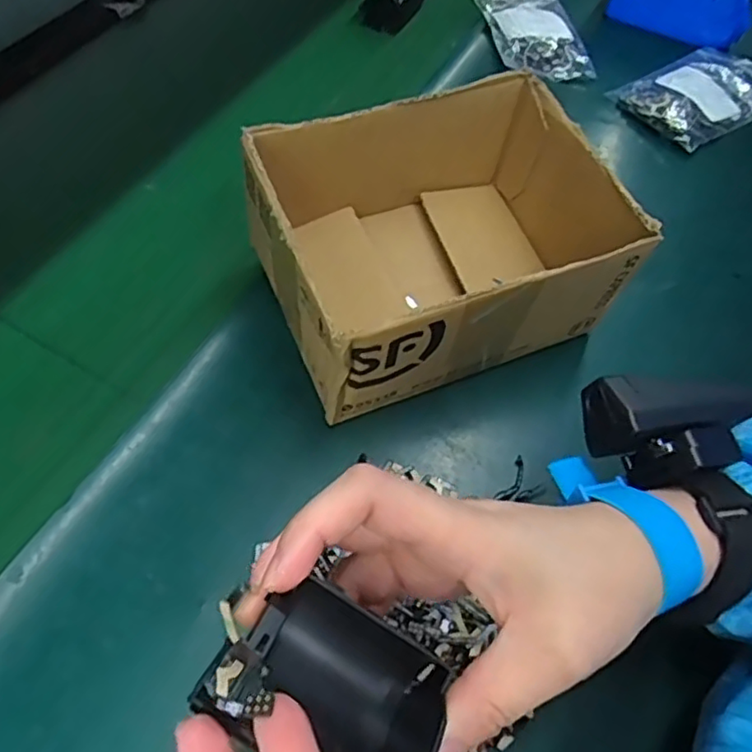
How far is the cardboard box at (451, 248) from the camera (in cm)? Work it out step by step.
Opposite edges: (298, 353), (659, 221)
Physical span ≈ 24.2 cm
Span in pixels = √((659 - 298)² + (353 - 221)²) = 384 px
Focal length ≈ 620 px
Depth = focal length · physical span / span in pixels = 620 · 24.2 / 384 = 39.1 cm
